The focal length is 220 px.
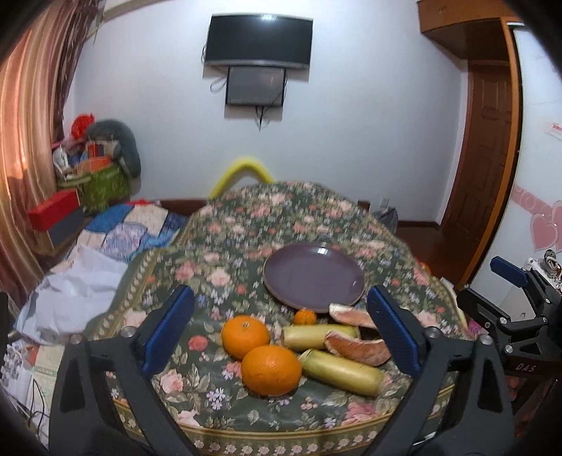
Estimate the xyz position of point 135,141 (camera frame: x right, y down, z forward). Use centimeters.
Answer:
(-113.8, -66.1, 130.5)

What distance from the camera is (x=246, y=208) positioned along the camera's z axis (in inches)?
28.95

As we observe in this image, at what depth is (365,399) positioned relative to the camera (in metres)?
0.18

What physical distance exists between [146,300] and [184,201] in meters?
0.74

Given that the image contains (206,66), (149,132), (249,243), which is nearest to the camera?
(249,243)

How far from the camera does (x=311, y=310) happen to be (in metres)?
0.32

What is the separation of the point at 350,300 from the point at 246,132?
1.41 m

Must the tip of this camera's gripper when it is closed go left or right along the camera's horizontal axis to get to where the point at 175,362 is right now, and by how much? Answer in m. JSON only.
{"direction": "left", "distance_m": 0.136}

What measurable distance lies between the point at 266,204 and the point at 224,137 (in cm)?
96.2

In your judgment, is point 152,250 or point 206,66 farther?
point 206,66

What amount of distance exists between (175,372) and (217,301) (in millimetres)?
145

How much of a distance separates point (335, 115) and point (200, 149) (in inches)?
40.93

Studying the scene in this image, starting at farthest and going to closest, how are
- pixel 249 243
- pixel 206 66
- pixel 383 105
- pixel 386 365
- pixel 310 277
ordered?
pixel 383 105, pixel 206 66, pixel 249 243, pixel 310 277, pixel 386 365

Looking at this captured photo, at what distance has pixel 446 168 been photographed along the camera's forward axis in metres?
1.74

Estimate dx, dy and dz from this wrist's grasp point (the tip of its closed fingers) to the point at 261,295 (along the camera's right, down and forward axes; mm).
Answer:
(-34, 83, 221)

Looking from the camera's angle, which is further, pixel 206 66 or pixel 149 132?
pixel 149 132

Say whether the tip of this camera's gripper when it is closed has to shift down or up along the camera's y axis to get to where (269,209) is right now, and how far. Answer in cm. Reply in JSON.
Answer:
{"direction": "up", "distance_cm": 9.0}

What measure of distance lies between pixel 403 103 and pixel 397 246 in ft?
5.09

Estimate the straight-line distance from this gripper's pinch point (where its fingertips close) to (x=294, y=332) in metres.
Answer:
0.17

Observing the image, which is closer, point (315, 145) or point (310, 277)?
point (310, 277)

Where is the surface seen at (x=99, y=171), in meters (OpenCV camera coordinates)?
(-1.214, -0.364, 1.020)

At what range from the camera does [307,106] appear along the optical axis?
1.39 metres

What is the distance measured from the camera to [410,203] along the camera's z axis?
1.89m

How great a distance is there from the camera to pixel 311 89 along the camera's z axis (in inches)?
52.25

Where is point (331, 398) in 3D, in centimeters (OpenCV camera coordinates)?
(5.8, 20.0, 18.6)

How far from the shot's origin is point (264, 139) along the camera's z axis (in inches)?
58.15

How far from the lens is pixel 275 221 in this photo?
674 mm
